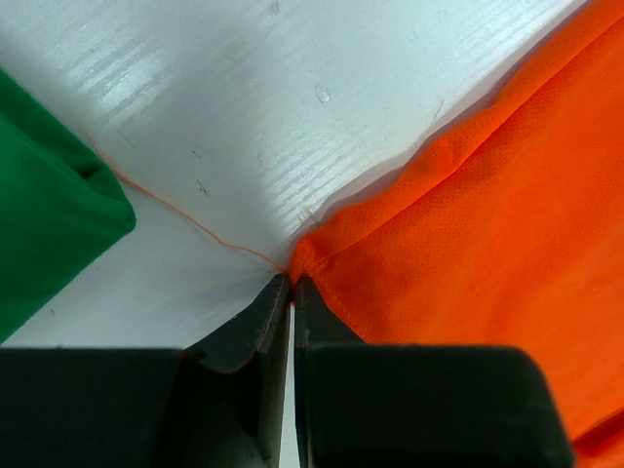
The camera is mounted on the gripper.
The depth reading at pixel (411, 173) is 14.2 cm.
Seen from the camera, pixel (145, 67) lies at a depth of 10.9 cm.
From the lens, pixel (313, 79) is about 12.1 cm away.
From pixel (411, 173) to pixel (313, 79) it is 5.0 cm.
